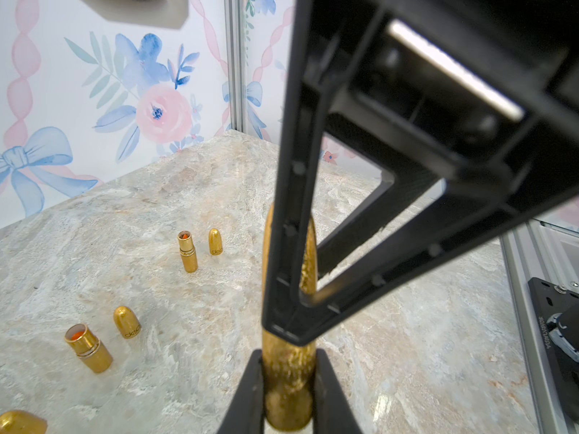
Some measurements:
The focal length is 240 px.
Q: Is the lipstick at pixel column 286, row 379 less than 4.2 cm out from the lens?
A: No.
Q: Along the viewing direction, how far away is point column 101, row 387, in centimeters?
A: Roughly 23 cm.
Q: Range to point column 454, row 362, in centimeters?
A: Roughly 28 cm.
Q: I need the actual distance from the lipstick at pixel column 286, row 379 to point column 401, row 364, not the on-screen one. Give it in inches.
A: Roughly 10 in.
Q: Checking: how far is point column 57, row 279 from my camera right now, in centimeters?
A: Roughly 32 cm.
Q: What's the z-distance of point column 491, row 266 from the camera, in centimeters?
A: Roughly 41 cm.
